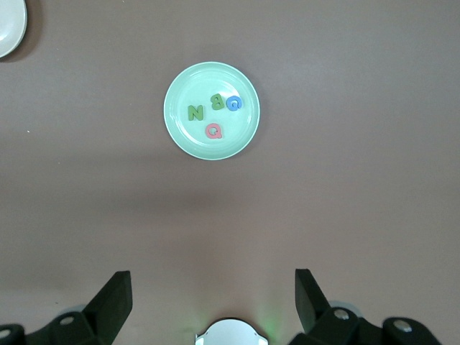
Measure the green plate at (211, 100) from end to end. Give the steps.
True size ~ 19.9 cm
Edges: (212, 62), (212, 159)
Apparent size = 159 - 62 = 97 px
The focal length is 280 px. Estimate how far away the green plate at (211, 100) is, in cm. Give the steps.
Depth = focal length * true size / apparent size = 280 * 19.9 / 97 = 57.4 cm
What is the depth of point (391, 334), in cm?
9.2
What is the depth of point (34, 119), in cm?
61.6
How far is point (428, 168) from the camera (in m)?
0.603
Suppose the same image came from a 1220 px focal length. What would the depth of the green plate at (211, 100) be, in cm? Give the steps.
Depth = focal length * true size / apparent size = 1220 * 19.9 / 97 = 250.3 cm
